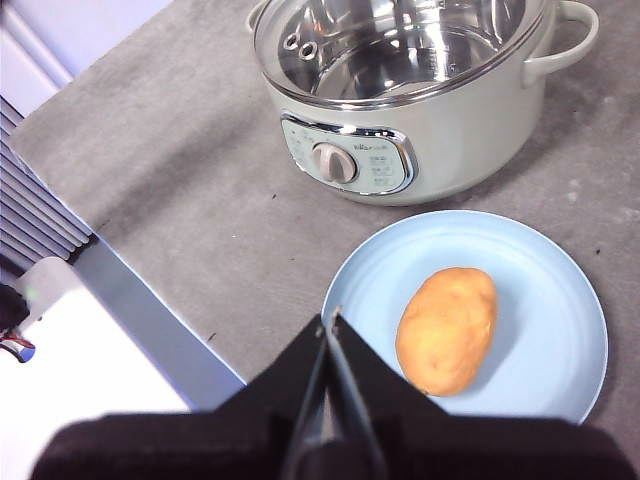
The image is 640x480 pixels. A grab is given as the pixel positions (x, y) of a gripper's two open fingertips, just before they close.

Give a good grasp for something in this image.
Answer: [[398, 302], [505, 355]]

